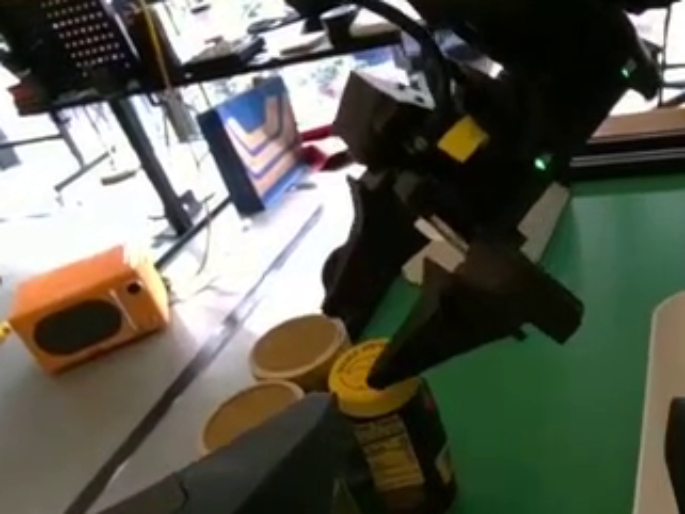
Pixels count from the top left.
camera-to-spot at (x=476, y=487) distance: 1.3ft
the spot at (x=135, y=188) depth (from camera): 13.2ft
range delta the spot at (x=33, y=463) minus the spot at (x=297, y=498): 6.8ft
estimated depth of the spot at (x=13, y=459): 7.2ft
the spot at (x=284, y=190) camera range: 11.4ft
